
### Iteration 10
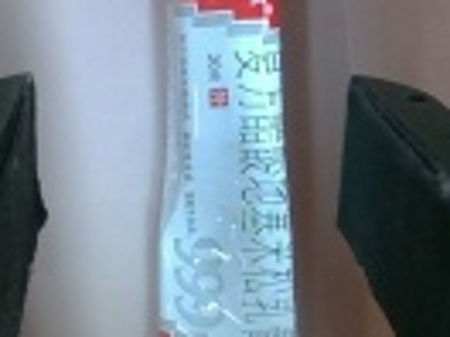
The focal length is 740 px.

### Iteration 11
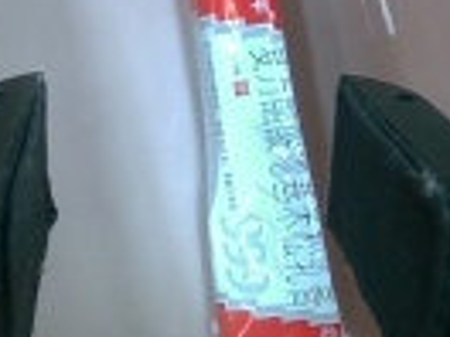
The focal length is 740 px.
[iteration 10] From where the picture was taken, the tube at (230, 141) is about 5.9 inches away.
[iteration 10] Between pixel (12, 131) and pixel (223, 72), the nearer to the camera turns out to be pixel (12, 131).
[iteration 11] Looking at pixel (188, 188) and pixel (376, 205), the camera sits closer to pixel (376, 205).
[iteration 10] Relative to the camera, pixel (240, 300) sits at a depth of 6.4 inches.
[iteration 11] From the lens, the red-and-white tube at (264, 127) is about 7.3 inches away.
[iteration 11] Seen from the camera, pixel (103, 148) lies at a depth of 7.6 inches.
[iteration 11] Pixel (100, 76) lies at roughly 7.5 inches from the camera.
